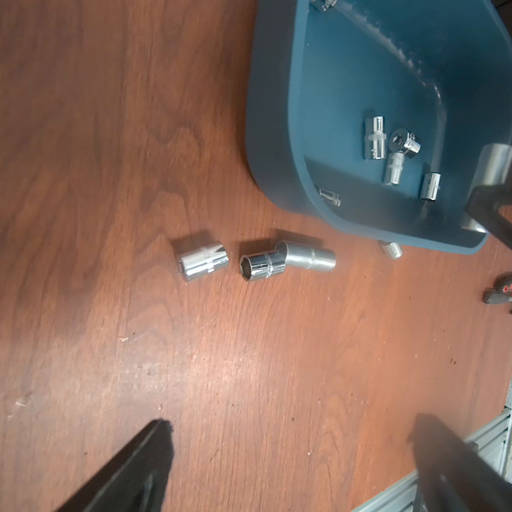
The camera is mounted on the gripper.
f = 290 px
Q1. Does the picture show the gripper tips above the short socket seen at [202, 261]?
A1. no

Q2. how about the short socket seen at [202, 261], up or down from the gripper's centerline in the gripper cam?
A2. up

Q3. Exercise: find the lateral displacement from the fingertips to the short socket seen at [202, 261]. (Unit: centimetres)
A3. left 5.2 cm

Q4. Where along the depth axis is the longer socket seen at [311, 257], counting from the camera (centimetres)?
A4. 20.5 cm

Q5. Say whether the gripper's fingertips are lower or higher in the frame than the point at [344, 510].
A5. higher

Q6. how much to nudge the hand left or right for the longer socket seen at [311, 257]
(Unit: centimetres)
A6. right 1.0 cm

